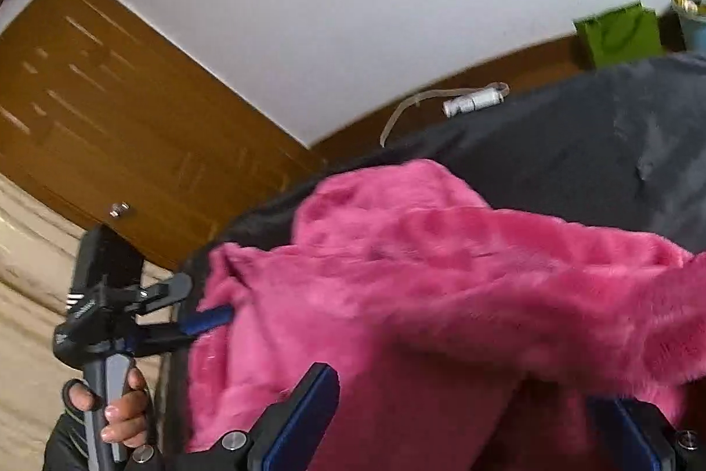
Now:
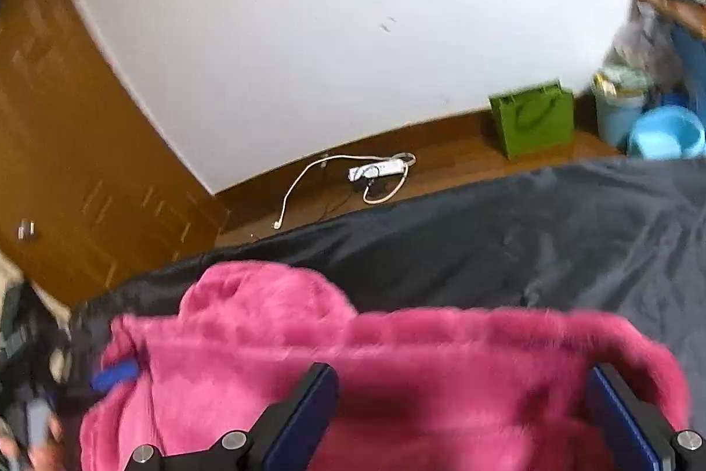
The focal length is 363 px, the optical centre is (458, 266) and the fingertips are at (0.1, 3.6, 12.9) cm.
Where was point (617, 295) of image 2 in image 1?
out of view
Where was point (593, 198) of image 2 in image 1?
[689, 82]
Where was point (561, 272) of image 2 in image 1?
[669, 146]
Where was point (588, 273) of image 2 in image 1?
[693, 148]
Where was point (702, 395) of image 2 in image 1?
out of view
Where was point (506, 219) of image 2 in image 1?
[612, 105]
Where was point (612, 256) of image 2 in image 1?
out of view
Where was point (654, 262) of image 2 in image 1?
out of view
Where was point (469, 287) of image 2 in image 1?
[588, 162]
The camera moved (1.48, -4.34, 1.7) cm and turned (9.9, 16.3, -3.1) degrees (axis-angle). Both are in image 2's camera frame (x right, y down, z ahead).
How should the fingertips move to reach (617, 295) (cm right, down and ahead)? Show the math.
In image 1: out of view, so can't triangulate
Depth by eye ≈ 23.9 cm
Right of the camera ≈ 11.2 cm
Down from the camera ≈ 2.1 cm
From the fingertips = (right, down, depth) - fingertips = (11.2, 2.1, 23.9) - (0.1, 3.6, 12.9) = (11.1, -1.5, 11.0) cm
Between the fingers? no
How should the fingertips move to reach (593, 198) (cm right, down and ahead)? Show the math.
In image 1: (689, 82)
Lens distortion: too large to triangulate
Depth by eye ≈ 29.0 cm
Right of the camera ≈ 11.4 cm
Down from the camera ≈ -5.8 cm
From the fingertips = (right, down, depth) - fingertips = (11.4, -5.8, 29.0) - (0.1, 3.6, 12.9) = (11.3, -9.4, 16.1) cm
Between the fingers? no
